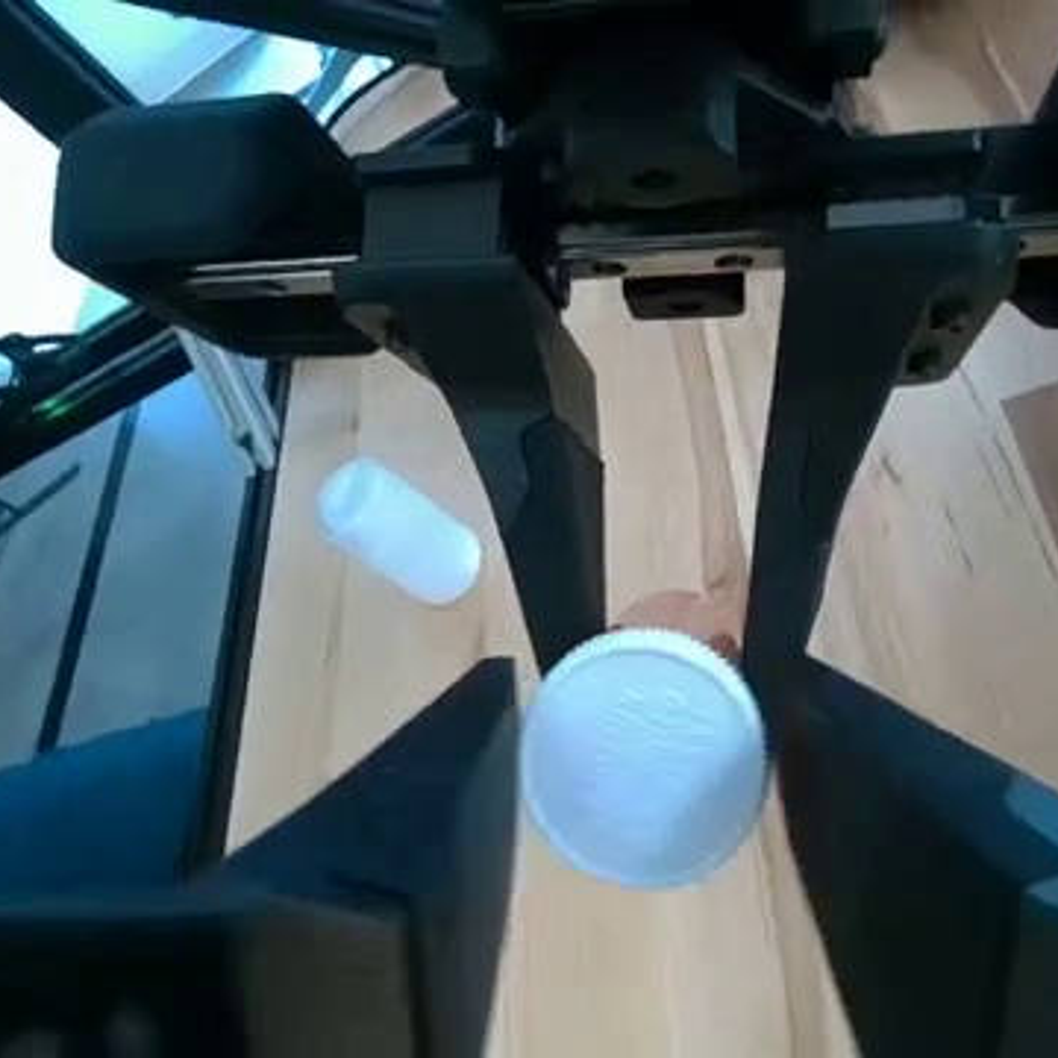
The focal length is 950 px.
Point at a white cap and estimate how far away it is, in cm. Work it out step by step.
Position in the image: (645, 733)
Endpoints: (643, 630), (643, 886)
Size in pixels = 886 − 630 = 256 px
Real size ≈ 2.9 cm
Distance = focal length × real size / size in pixels = 950 × 2.9 / 256 = 10.8 cm
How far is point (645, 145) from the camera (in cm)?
12.5
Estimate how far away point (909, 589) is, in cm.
27.8
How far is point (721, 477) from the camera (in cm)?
33.1
